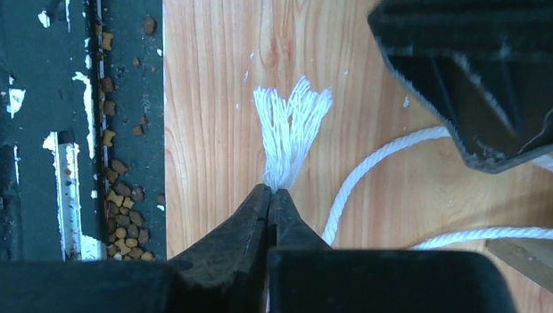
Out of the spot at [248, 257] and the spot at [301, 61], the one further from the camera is the spot at [301, 61].
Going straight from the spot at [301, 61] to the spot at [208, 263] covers 15.5 centimetres.
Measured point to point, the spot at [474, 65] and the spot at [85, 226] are 20.6 centimetres apart.
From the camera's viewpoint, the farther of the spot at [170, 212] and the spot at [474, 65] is the spot at [170, 212].
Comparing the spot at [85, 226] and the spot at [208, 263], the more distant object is the spot at [85, 226].
